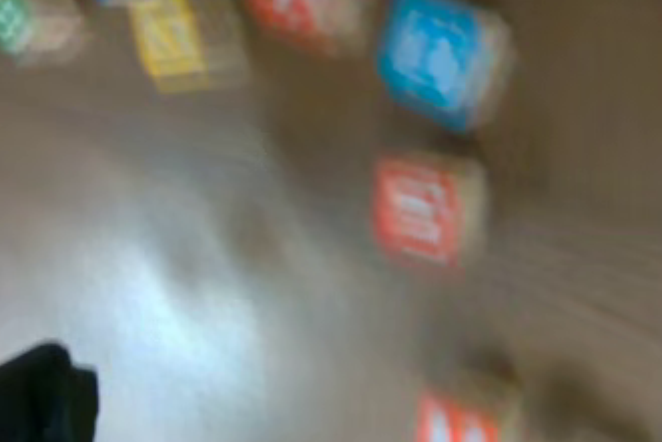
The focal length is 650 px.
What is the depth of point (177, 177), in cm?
32.5
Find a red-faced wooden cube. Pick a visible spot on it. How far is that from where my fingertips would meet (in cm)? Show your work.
Where the fingertips would meet: pixel (394, 385), depth ≈ 9.5 cm
Red-faced wooden cube: pixel (430, 187), depth ≈ 22.7 cm
Forward = object depth - fingertip depth = 22.7 - 9.5 = 13.2 cm
Right of the fingertips ≈ 1.2 cm
Down from the fingertips ≈ -2.0 cm
Total distance = sqrt(forward^2 + right^2 + down^2) = sqrt(13.2^2 + 1.2^2 + (-2.0)^2) = 13.4 cm
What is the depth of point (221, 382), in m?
0.34
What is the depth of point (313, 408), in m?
0.31
